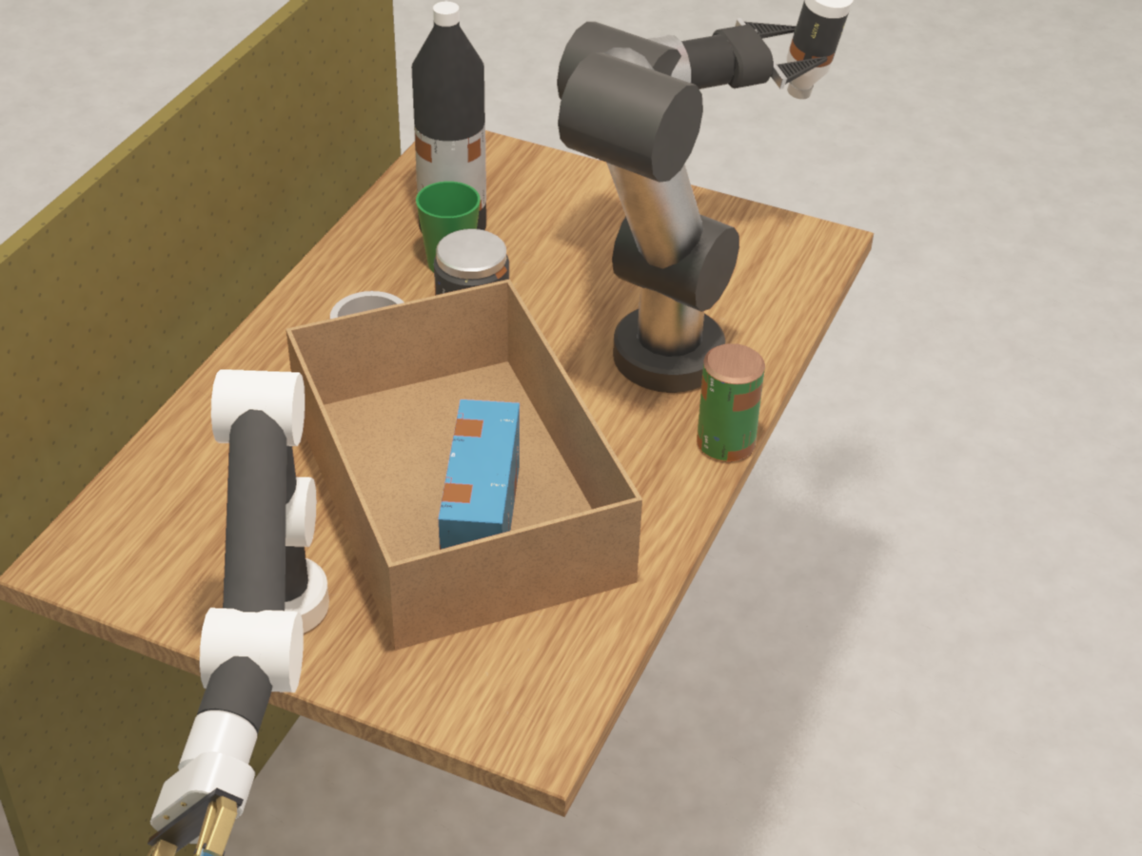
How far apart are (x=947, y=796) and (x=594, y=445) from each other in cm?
119.5

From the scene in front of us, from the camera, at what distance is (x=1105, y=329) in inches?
140.43

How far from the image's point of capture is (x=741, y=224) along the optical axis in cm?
225.9

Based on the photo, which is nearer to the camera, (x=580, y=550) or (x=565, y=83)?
(x=580, y=550)

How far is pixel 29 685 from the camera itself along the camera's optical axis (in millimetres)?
2012

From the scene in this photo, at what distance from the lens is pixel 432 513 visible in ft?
6.071

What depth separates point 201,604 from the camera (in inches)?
68.95

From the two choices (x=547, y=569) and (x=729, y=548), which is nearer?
(x=547, y=569)

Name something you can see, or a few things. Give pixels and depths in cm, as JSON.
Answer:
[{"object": "cup", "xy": [445, 212], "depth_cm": 216.7}, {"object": "can", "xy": [730, 401], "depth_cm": 185.9}]

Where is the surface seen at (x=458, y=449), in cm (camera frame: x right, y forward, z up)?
(-11.6, 178.7, -2.2)

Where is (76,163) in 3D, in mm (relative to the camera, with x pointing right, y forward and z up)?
(-1124, 3941, 603)

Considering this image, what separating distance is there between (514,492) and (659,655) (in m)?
1.109

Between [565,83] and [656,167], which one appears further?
[565,83]

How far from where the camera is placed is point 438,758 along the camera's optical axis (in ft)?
5.349

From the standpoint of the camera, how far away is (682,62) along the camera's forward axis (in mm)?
1956

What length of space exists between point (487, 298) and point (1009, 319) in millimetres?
1907

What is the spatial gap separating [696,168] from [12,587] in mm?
2488

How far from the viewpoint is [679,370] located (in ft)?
6.514
